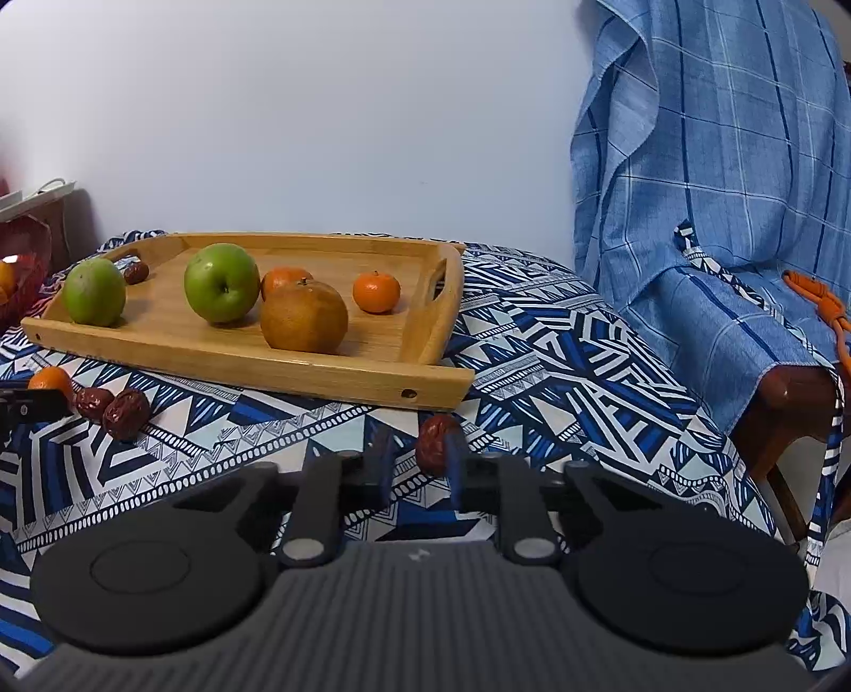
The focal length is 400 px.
Question: Planning a pinch grasp on the smaller orange @ (376, 291): how wide is it?
a: 5.5 centimetres
b: 2.3 centimetres
c: 3.5 centimetres
d: 8.5 centimetres
Answer: c: 3.5 centimetres

Question: Guess how far the smaller orange @ (376, 291) is from the lens.
a: 13.8 centimetres
b: 6.7 centimetres
c: 58.1 centimetres
d: 28.3 centimetres
Answer: d: 28.3 centimetres

Question: How far off is the dark red date @ (125, 417) from whoever took this picture?
a: 30.7 centimetres
b: 16.2 centimetres
Answer: b: 16.2 centimetres

Question: Report the depth value at the blue patterned cloth @ (716, 116).
a: 40.3 centimetres
b: 18.7 centimetres
Answer: a: 40.3 centimetres

